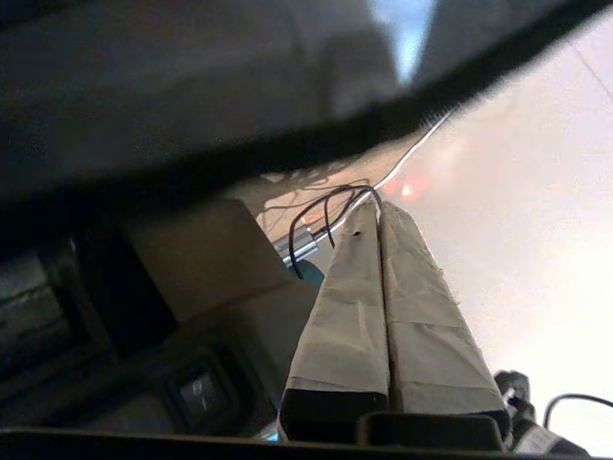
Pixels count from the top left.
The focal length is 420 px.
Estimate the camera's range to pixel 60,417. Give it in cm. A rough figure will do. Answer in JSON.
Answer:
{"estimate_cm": 24}
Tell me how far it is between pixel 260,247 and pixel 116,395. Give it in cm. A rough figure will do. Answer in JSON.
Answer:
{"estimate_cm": 16}
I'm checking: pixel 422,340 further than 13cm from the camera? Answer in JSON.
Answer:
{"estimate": false}
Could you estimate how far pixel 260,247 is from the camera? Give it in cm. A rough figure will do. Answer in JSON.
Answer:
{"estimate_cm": 37}
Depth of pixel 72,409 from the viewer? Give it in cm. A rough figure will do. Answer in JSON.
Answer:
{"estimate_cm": 25}
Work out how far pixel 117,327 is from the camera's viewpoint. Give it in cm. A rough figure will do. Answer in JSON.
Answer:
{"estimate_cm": 28}
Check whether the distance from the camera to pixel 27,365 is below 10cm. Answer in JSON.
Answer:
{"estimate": false}
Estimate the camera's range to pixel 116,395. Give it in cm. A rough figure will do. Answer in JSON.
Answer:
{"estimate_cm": 25}
